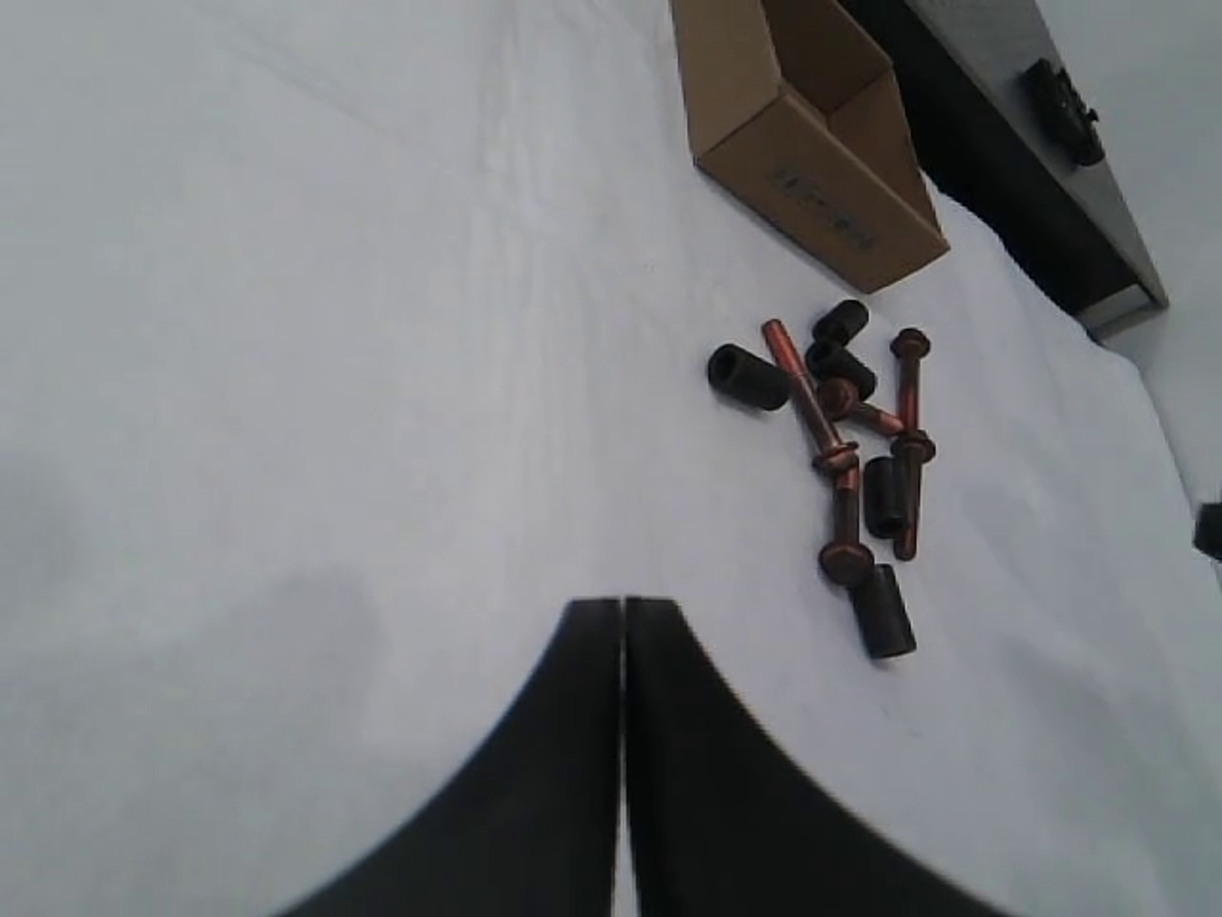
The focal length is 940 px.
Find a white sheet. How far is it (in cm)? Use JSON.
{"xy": [375, 281], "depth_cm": 26.6}
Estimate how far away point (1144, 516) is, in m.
0.76
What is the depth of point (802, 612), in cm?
35.3
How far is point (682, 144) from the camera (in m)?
0.45
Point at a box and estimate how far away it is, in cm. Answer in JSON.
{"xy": [770, 71], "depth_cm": 41.3}
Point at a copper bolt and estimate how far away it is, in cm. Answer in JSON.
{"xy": [837, 457], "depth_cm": 40.2}
